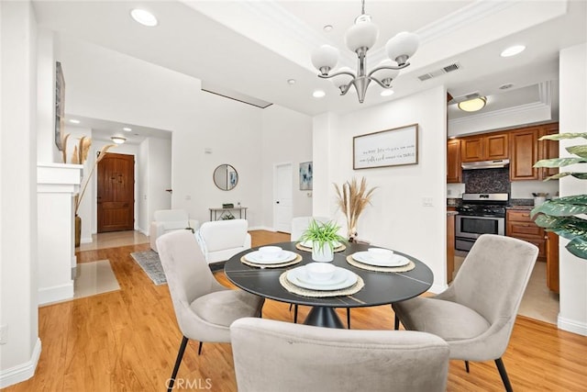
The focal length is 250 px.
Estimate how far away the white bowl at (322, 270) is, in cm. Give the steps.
Opposite edges: (306, 270), (336, 270)
True size ~ 14.3 cm
Size in pixels = 336 - 306 = 30 px
Depth = focal length * true size / size in pixels = 250 * 14.3 / 30 = 119.2 cm
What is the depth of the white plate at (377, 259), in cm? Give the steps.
Opposite edges: (351, 258), (408, 258)
True size ~ 33.8 cm
Size in pixels = 408 - 351 = 57 px
Depth = focal length * true size / size in pixels = 250 * 33.8 / 57 = 148.2 cm
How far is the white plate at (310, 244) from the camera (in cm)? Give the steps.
Opposite edges: (297, 244), (342, 245)
True size ~ 34.8 cm
Size in pixels = sqrt((342 - 297)**2 + (245 - 244)**2) = 45 px
Depth = focal length * true size / size in pixels = 250 * 34.8 / 45 = 193.3 cm
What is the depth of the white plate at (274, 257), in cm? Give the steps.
Opposite edges: (242, 256), (298, 254)
True size ~ 35.0 cm
Size in pixels = sqrt((298 - 242)**2 + (256 - 254)**2) = 56 px
Depth = focal length * true size / size in pixels = 250 * 35.0 / 56 = 156.2 cm
